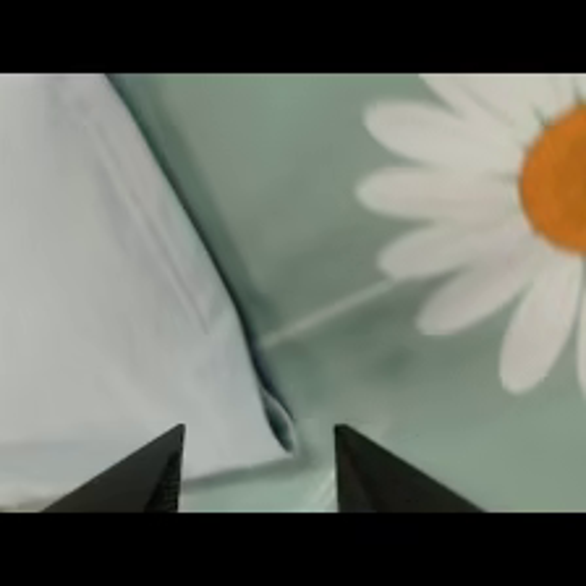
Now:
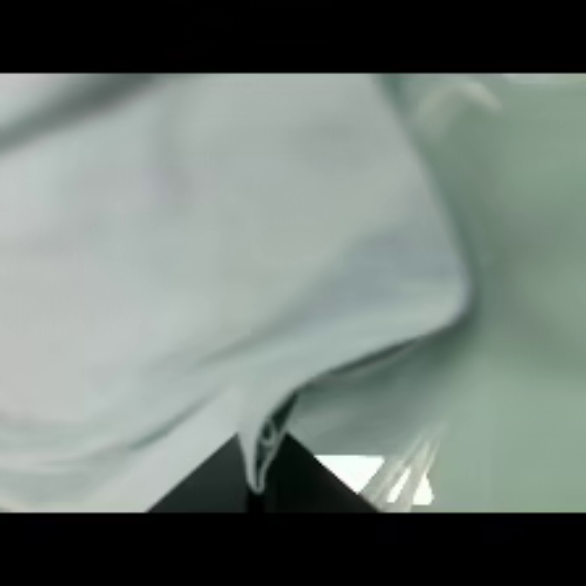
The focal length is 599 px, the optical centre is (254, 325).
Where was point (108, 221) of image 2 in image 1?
out of view
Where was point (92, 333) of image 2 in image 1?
out of view
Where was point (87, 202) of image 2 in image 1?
out of view
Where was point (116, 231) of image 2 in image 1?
out of view
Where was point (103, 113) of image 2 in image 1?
out of view
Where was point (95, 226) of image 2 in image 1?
out of view
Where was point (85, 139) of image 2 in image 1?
out of view
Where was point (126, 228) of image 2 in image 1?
out of view
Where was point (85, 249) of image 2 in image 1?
out of view
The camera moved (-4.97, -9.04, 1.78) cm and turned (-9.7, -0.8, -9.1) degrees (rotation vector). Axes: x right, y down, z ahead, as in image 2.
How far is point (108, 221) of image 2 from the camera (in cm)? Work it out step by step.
Same point in image 1: out of view, so can't triangulate
Estimated depth ≈ 24.2 cm
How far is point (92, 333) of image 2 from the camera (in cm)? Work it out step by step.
Same point in image 1: out of view, so can't triangulate
Estimated depth ≈ 27.5 cm
